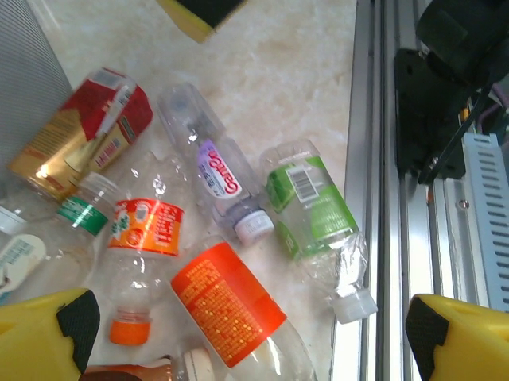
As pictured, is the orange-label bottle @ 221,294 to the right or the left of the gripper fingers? left
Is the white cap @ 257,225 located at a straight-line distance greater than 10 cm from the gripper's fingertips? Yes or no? yes
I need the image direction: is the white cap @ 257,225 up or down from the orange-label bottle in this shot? up
